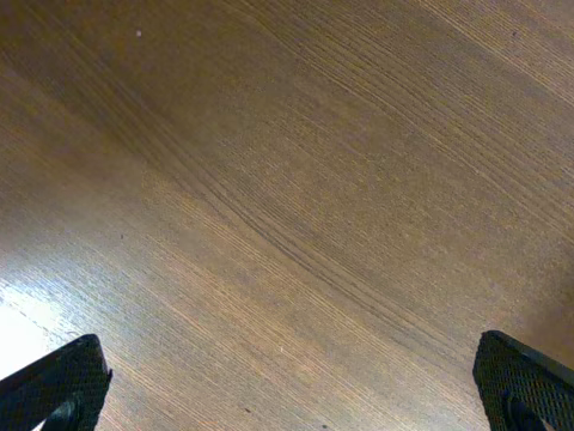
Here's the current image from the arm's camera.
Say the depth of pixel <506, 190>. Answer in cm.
Roughly 35.6 cm
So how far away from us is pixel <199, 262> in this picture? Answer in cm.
Roughly 37.9 cm
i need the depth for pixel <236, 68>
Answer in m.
Roughly 0.383 m
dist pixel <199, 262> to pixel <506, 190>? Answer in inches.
Roughly 11.8 in
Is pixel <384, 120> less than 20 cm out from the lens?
No
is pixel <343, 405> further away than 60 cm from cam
No
